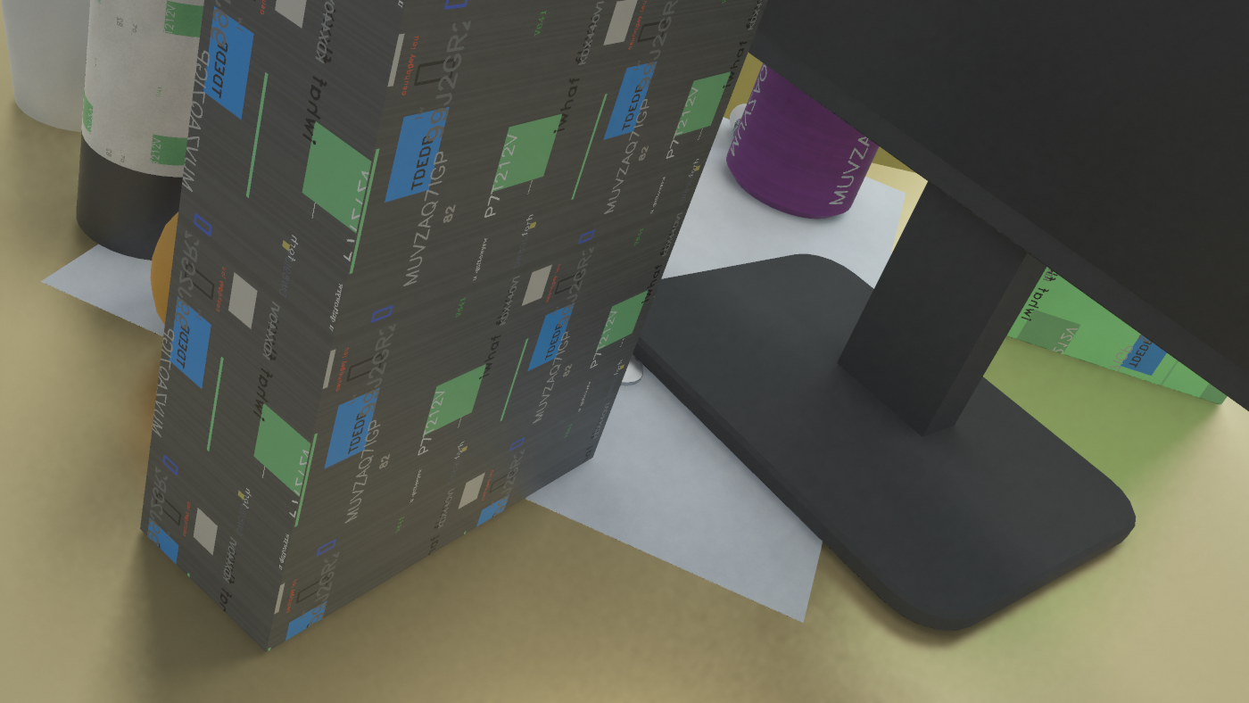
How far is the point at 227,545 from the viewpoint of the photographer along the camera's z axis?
0.367 meters

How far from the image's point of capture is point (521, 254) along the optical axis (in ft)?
1.173

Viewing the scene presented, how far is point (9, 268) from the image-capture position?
0.479 meters

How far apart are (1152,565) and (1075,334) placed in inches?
6.54

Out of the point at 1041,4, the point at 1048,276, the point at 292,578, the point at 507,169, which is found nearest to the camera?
the point at 507,169

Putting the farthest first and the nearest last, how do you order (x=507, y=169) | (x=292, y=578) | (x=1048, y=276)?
1. (x=1048, y=276)
2. (x=292, y=578)
3. (x=507, y=169)

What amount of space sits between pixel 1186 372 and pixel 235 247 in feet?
1.805

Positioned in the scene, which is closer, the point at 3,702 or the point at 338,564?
the point at 3,702

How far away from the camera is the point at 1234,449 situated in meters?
0.662

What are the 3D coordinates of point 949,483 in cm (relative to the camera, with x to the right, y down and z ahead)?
(13.9, 5.7, 53.6)

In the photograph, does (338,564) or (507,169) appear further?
(338,564)

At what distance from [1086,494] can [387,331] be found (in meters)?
0.365

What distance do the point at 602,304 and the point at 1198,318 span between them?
0.215 m

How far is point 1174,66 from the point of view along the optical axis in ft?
1.441

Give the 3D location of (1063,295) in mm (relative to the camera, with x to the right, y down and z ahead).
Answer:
(235, -30, 669)

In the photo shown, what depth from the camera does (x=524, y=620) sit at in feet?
1.361

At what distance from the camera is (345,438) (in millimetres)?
339

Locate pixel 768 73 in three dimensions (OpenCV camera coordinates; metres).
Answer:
(0.081, -0.156, 0.702)

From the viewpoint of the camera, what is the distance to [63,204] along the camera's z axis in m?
0.522

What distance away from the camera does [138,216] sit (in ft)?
1.629

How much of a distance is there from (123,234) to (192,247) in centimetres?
19.1

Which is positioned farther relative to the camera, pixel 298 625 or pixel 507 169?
pixel 298 625

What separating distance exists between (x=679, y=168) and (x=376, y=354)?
129 millimetres
